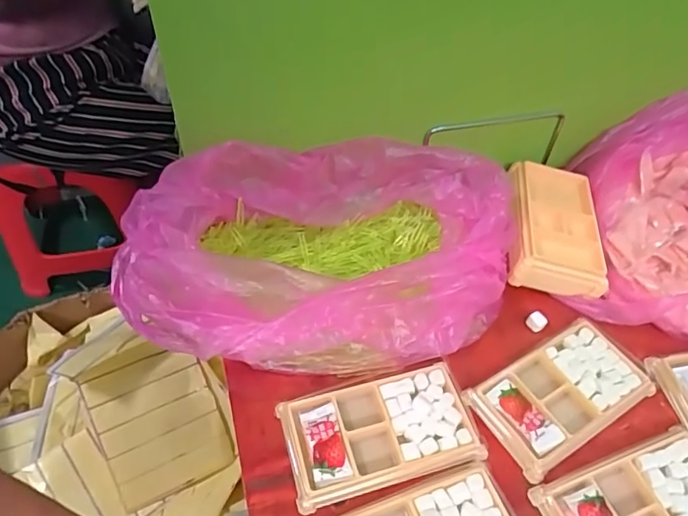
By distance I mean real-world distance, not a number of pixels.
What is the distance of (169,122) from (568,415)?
2.866 feet

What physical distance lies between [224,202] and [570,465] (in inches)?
13.40

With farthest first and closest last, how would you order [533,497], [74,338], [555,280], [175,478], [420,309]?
[74,338]
[175,478]
[555,280]
[420,309]
[533,497]

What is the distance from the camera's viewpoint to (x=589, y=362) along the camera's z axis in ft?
1.403

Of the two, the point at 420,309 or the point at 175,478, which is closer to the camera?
the point at 420,309

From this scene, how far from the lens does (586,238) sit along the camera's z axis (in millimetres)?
486

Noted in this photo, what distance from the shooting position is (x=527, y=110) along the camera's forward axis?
52.2 centimetres

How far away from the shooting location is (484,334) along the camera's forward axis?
0.458m

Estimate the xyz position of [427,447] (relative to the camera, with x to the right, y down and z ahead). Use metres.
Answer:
(0.061, 0.137, 0.383)

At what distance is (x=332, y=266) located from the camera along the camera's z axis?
483 mm

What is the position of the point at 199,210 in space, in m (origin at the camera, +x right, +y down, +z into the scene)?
(-0.115, -0.038, 0.431)

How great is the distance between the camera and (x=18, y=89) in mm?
928

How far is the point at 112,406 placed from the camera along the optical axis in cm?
82.3

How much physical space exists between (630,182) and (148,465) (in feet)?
2.477

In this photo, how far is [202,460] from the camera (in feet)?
2.721

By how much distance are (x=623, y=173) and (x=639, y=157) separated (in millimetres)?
23

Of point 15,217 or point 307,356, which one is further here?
point 15,217

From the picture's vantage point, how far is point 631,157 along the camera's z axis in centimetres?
52.7

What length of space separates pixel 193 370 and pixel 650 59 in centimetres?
74.3

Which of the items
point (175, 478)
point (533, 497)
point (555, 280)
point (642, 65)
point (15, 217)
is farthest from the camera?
point (15, 217)

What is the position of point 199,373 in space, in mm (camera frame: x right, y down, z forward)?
(-233, 186, 861)

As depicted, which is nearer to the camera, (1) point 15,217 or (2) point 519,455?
(2) point 519,455

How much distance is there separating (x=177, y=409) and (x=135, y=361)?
102 millimetres
